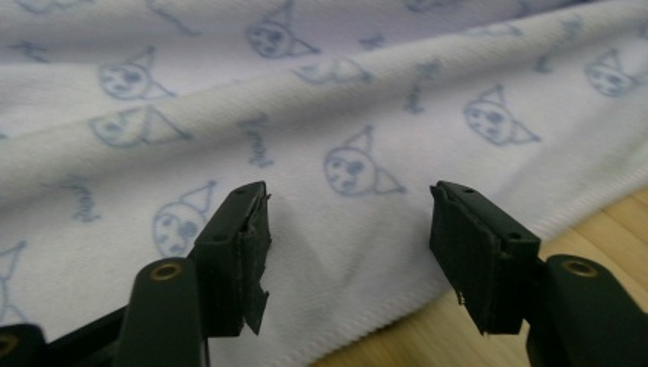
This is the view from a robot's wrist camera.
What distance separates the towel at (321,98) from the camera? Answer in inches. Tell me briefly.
I'd estimate 5.2 inches.

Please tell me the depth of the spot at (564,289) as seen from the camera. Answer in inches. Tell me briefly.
I'd estimate 2.4 inches.

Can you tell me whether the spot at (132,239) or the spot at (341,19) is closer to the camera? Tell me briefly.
The spot at (132,239), it seems.

